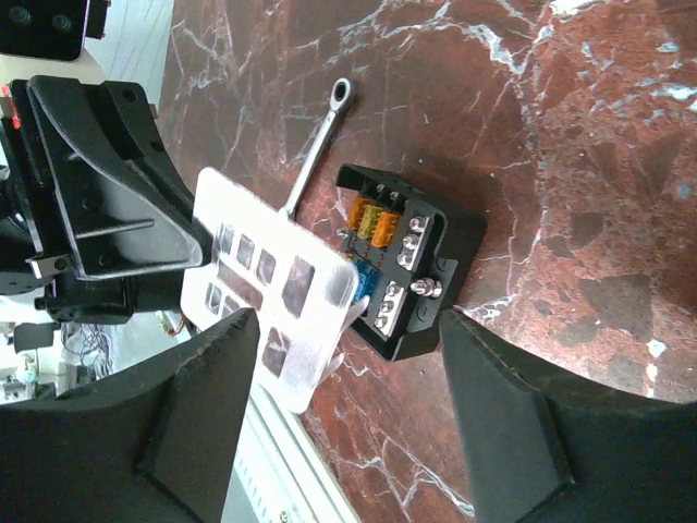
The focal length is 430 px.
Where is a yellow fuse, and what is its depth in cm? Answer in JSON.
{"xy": [388, 220], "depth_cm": 22.4}
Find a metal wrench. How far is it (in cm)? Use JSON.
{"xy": [342, 97], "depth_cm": 29.9}
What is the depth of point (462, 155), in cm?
22.4
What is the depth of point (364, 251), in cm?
24.8
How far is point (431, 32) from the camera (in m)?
0.238
